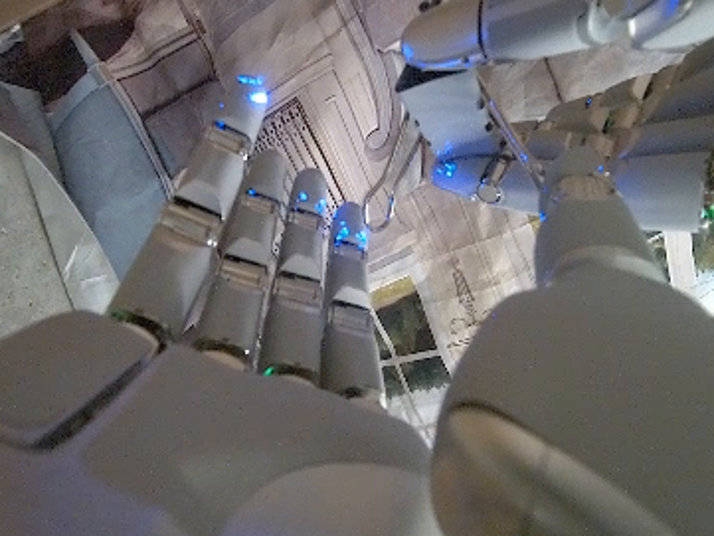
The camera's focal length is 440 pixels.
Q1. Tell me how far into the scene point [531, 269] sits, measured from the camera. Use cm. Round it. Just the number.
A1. 61

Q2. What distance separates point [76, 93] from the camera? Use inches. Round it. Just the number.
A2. 24

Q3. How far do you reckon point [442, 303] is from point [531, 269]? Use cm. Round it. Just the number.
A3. 14

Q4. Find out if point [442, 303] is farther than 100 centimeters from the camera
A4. Nope.

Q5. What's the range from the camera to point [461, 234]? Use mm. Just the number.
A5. 638

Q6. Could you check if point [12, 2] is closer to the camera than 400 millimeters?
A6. Nope.

